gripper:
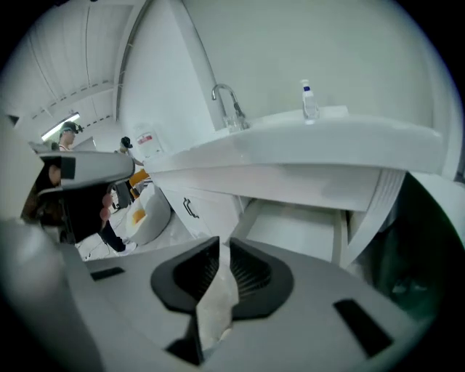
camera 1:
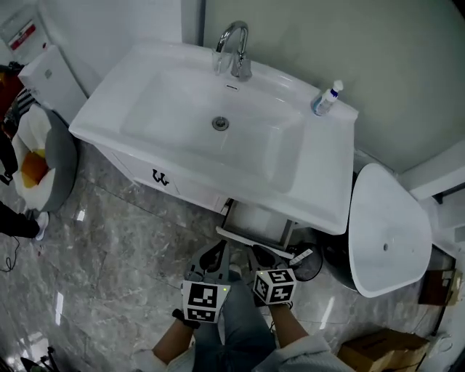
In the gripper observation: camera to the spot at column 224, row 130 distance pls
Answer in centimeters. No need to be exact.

66 cm

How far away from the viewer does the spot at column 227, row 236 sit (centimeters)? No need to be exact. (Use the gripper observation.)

47 cm

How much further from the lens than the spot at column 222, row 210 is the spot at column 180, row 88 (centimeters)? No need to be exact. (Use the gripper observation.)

32 cm

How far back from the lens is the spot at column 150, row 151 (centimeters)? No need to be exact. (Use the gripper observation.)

123 cm

